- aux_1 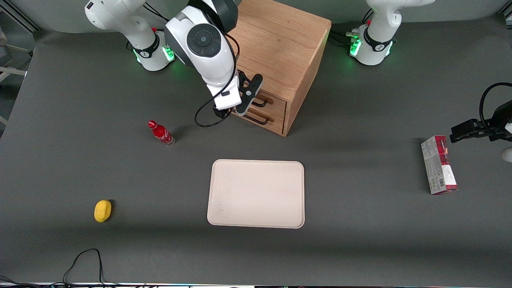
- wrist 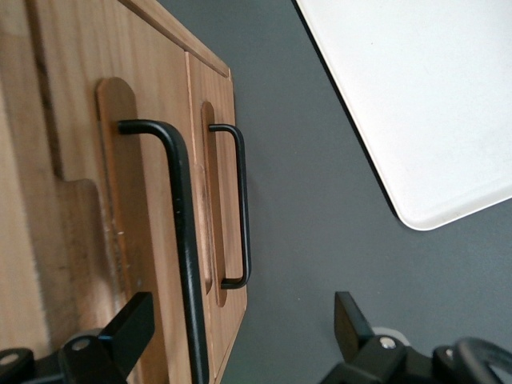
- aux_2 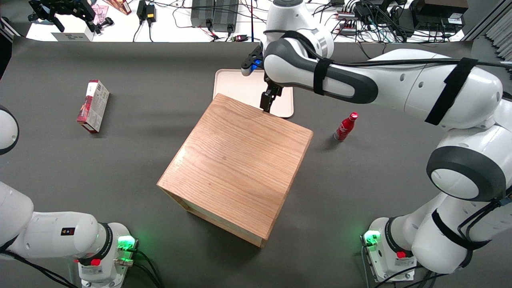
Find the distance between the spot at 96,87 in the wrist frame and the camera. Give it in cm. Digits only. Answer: 14.1
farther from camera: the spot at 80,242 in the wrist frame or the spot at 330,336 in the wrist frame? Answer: spot at 330,336 in the wrist frame
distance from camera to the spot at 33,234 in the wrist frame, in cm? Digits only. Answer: 10.7
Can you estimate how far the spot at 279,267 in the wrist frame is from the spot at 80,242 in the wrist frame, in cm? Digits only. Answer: 35.6
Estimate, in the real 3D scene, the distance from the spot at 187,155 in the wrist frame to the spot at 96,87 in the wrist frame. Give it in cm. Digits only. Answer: 5.1
